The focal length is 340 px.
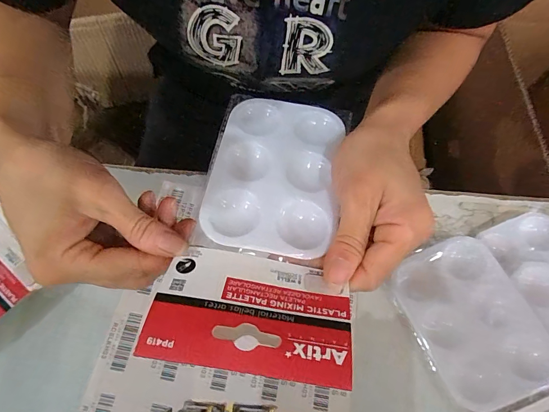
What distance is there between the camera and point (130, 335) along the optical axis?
277mm

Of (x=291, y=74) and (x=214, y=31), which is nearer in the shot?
(x=214, y=31)

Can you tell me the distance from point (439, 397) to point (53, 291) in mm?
324

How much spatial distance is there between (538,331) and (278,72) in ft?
0.964

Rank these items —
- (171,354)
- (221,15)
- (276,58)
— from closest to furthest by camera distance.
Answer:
(171,354) < (221,15) < (276,58)

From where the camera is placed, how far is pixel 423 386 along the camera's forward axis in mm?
268

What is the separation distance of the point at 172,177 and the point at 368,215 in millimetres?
222

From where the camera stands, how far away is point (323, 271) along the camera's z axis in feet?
0.635

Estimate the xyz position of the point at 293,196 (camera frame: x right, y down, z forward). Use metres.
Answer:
(0.013, -0.006, 0.221)

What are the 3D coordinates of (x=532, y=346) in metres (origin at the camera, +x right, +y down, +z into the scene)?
(0.198, 0.108, 0.260)

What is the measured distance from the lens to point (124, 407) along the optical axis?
255 mm

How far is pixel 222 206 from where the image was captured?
0.213m

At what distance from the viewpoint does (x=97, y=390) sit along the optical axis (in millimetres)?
258

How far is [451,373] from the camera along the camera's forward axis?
26.8 cm

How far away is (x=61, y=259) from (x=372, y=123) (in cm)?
19.1

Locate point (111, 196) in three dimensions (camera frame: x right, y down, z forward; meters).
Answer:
(-0.089, -0.005, 0.185)

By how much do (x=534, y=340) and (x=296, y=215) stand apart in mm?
216

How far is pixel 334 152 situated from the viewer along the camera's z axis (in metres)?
0.240

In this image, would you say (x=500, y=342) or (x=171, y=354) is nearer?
(x=171, y=354)

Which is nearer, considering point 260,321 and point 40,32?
point 260,321

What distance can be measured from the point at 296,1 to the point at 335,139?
107 mm

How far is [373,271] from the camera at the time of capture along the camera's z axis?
18.6 cm

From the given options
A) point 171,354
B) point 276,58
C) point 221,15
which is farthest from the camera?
point 276,58
